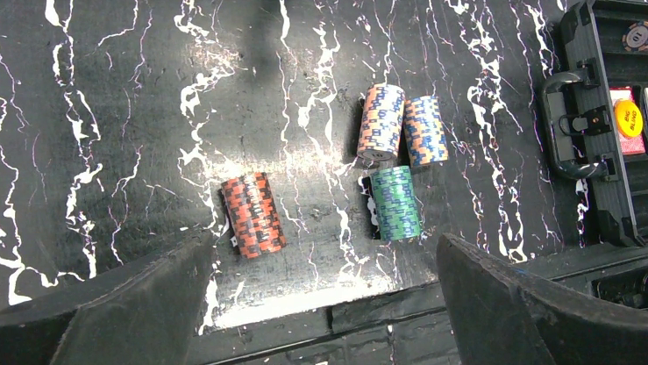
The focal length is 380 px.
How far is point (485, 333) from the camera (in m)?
0.104
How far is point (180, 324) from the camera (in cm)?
11.9
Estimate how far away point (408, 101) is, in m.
0.387
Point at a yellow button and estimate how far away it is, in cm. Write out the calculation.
Position in the image: (629, 116)
Endpoints: (624, 99), (634, 136)
Span in the image = √((634 − 624)² + (136 − 99)²) = 38 px
Real span ≈ 4.9 cm
Distance from the camera = focal length × real span / span in the image = 380 × 4.9 / 38 = 49.0 cm
